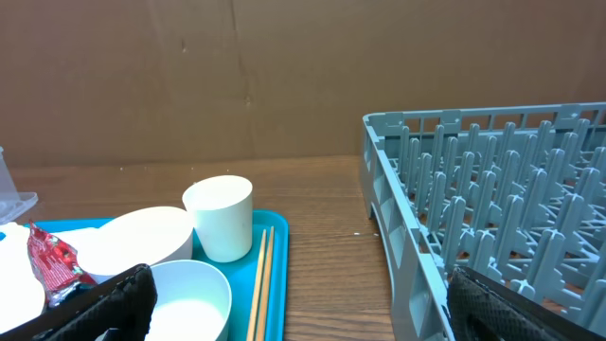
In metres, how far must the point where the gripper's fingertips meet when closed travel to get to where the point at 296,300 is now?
0.238

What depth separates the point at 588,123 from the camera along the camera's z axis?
463 millimetres

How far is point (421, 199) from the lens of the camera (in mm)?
406

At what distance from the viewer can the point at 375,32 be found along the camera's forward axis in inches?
20.82

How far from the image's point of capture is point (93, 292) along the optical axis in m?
0.072

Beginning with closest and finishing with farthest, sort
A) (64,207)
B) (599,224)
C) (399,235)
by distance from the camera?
(399,235) → (599,224) → (64,207)

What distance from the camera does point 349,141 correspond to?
616 mm

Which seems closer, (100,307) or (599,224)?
(100,307)

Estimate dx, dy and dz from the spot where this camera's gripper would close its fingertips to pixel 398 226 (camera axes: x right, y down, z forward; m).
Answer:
(0.094, 0.020, 0.199)

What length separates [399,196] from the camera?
0.281 m

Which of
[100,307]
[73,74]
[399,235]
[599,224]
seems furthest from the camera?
[73,74]

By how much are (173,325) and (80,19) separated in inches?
22.40

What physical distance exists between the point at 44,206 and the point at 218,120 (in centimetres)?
33.5

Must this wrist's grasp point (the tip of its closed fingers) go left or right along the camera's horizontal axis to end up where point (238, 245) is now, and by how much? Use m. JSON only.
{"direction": "left", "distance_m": 0.072}

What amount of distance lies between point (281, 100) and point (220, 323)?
1.346ft

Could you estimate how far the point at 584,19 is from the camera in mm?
502

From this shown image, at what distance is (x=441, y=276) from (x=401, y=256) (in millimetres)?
76

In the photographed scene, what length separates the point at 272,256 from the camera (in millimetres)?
367

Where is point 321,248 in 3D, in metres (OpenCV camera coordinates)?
(0.026, 0.098, 0.379)

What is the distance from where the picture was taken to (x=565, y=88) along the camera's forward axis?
21.56 inches

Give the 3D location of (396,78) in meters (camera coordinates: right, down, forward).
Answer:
(0.175, -0.166, 0.559)

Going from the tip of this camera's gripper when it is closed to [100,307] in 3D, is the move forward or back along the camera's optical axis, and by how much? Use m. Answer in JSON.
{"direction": "back", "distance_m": 0.024}

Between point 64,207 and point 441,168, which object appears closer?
point 441,168

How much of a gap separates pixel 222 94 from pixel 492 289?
0.579 metres

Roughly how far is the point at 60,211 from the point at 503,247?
637 mm

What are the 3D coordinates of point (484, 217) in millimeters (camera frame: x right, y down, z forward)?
(211, 55, 350)

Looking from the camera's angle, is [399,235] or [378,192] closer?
[399,235]
